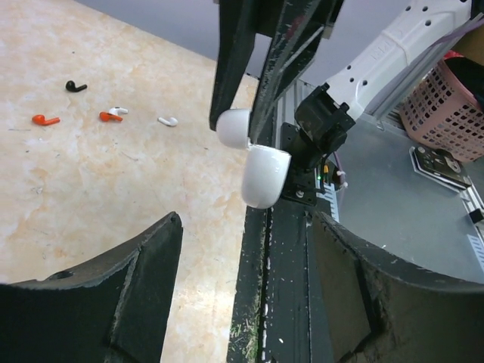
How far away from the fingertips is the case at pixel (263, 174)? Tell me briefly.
27 mm in a straight line.
